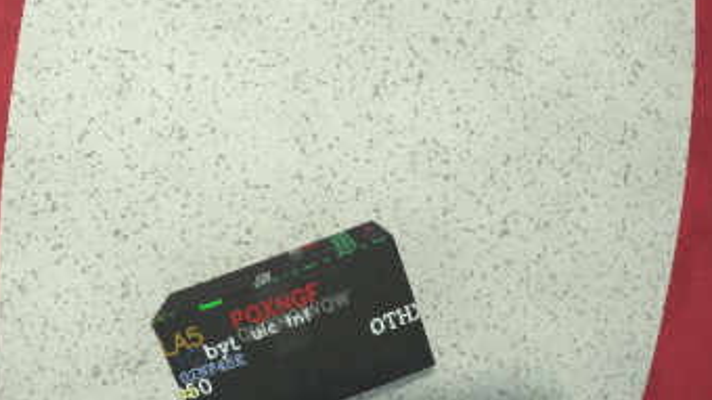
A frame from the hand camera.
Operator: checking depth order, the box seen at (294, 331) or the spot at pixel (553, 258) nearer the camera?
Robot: box seen at (294, 331)
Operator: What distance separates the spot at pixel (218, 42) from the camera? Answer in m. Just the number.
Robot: 0.253
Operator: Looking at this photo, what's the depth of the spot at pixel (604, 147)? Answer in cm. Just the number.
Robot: 28.2
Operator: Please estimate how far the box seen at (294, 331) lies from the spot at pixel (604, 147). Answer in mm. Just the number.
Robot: 172
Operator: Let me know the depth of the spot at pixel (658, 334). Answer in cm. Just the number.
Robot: 29.7
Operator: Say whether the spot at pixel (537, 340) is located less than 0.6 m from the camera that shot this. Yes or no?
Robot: Yes
